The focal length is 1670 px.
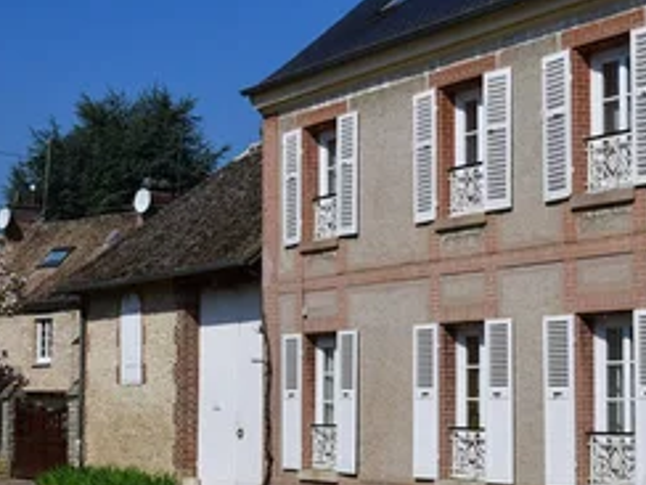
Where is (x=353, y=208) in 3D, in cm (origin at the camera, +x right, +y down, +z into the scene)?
(39, -44, 2140)

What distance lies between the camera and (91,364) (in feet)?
93.5

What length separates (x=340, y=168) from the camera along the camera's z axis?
71.4ft

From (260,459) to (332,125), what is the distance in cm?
474

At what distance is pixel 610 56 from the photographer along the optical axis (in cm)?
1730

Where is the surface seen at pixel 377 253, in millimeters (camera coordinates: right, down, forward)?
(677, 132, 20831)

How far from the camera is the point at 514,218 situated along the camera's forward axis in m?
18.2

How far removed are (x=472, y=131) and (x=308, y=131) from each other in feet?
12.3

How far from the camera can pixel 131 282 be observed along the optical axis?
86.4 feet

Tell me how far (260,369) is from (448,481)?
5.12m

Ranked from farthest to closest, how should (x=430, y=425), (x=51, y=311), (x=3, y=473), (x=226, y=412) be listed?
1. (x=51, y=311)
2. (x=3, y=473)
3. (x=226, y=412)
4. (x=430, y=425)

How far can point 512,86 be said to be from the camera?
60.2ft

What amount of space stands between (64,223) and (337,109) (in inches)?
1184

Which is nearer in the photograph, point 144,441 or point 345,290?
point 345,290

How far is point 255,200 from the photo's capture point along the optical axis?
26894 millimetres

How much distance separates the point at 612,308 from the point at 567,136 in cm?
195

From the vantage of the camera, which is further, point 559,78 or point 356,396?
point 356,396

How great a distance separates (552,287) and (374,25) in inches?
241

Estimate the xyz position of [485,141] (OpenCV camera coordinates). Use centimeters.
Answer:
(183, -113, 1875)

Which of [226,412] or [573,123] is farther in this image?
[226,412]

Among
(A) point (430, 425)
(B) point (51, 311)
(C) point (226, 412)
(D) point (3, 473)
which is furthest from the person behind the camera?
(B) point (51, 311)

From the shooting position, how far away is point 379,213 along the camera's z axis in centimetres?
2083

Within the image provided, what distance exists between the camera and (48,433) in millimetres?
30302
